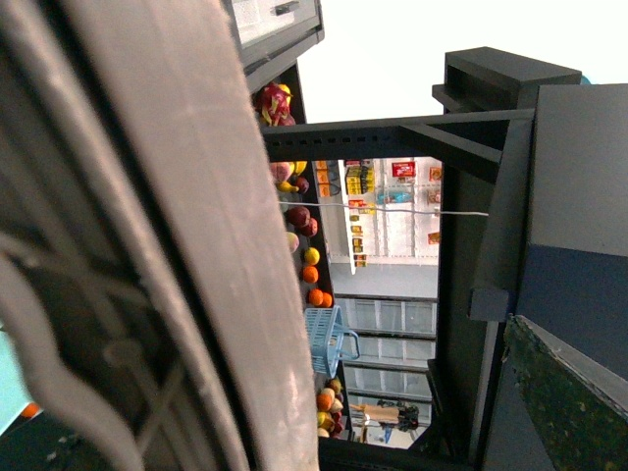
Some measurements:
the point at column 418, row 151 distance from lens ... 648 mm
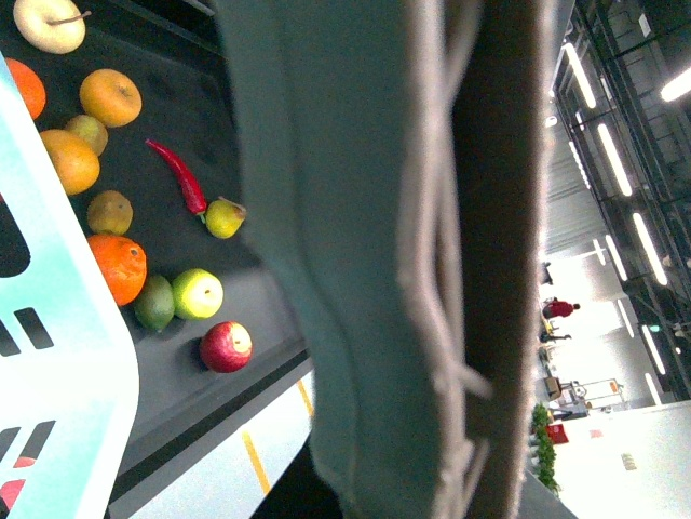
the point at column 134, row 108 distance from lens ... 651 mm
